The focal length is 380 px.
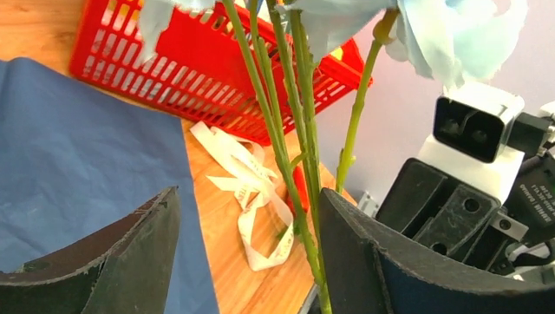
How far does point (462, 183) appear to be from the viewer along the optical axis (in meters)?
0.238

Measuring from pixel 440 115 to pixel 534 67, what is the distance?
1.781 feet

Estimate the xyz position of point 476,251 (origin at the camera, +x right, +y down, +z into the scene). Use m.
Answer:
(0.122, 0.058, 0.239)

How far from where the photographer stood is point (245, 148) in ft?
2.263

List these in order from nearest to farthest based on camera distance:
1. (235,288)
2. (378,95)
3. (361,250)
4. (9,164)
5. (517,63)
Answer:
(361,250), (9,164), (235,288), (517,63), (378,95)

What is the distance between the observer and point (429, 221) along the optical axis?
0.230m

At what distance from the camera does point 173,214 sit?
13.2 centimetres

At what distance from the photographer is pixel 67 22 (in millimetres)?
580

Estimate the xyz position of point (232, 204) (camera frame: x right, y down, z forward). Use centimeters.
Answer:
(-7.2, 7.5, 59.5)

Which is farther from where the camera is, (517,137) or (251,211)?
(251,211)

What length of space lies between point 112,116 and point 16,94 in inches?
4.76

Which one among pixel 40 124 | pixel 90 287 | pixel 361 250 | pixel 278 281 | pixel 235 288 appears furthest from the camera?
pixel 278 281

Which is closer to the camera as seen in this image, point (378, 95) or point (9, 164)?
point (9, 164)

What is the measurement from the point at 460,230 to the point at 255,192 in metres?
0.441

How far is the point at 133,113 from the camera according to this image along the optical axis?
55.9 cm

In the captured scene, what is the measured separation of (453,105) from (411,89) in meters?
0.572

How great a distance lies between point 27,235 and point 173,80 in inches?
11.39

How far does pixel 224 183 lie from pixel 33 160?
0.920 feet

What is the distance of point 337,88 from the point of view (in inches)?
24.44

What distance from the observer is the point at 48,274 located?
0.064m

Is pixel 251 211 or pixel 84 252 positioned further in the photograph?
pixel 251 211

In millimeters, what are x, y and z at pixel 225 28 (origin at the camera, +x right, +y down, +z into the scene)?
(-69, -171, 491)

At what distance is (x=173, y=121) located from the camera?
61.2cm
